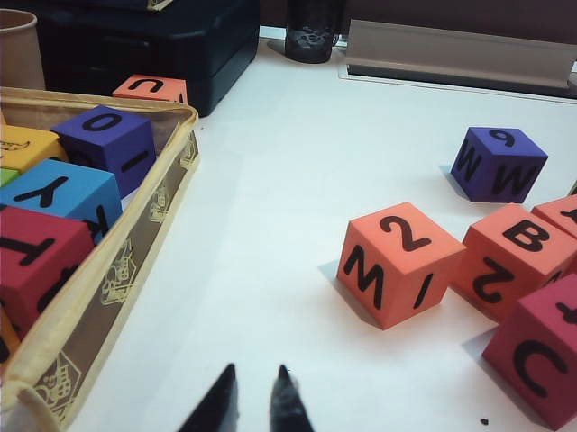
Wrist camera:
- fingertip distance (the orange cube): 15 centimeters
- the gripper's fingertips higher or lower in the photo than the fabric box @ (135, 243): Lower
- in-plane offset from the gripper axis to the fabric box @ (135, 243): Left 9 centimeters, down 6 centimeters
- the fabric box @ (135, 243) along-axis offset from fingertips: 15 centimeters
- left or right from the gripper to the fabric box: Left
